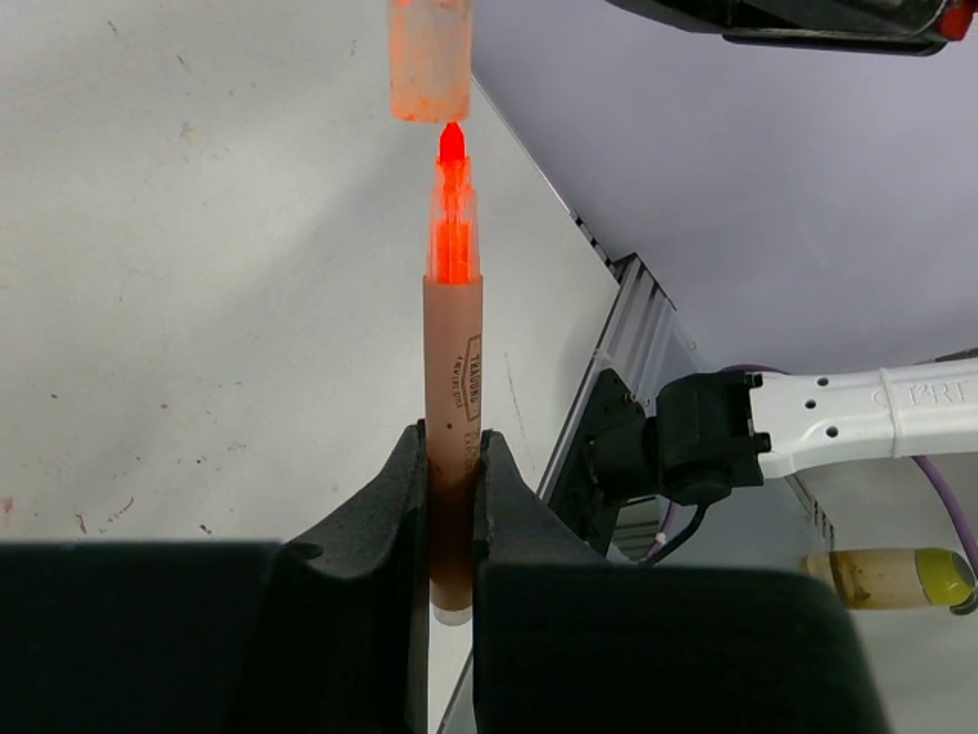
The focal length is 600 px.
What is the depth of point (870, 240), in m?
0.593
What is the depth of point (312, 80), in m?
0.424
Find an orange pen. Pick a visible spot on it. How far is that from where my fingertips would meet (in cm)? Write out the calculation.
Where the fingertips would meet: at (463, 442), depth ≈ 14.9 cm
Orange pen: at (453, 279), depth ≈ 10.4 cm
Forward = object depth - fingertip depth = 10.4 - 14.9 = -4.5 cm
Right of the fingertips ≈ 0.0 cm
Down from the fingertips ≈ -3.4 cm
Total distance = √(forward² + right² + down²) = √((-4.5)² + 0.0² + (-3.4)²) = 5.6 cm
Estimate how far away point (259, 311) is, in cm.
34.4
